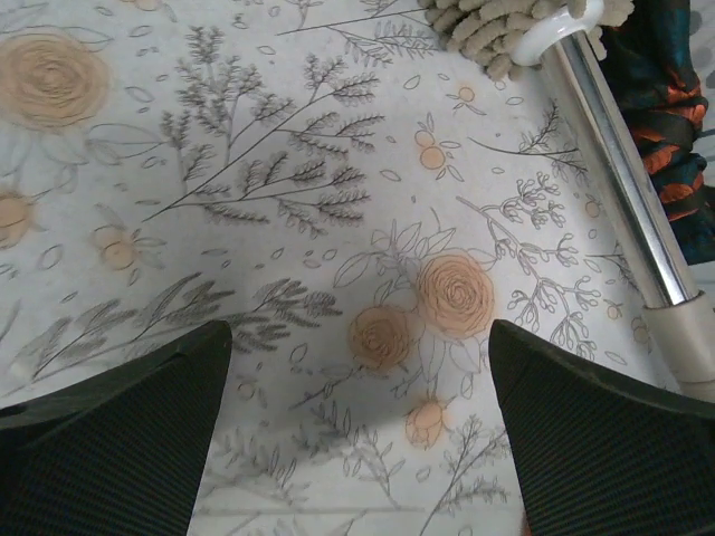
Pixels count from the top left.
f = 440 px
Q1. From the camera, how far is the chrome mop handle located at <613, 166>?
A1. 19.3cm

Q2. Order the spot at pixel <664, 96> and the spot at pixel <101, 107> by distance to the camera: which is closest?
A2. The spot at pixel <101, 107>

Q3. Of the spot at pixel <618, 434> and the spot at pixel <693, 152>, which one is farther from the camera?
A3. The spot at pixel <693, 152>

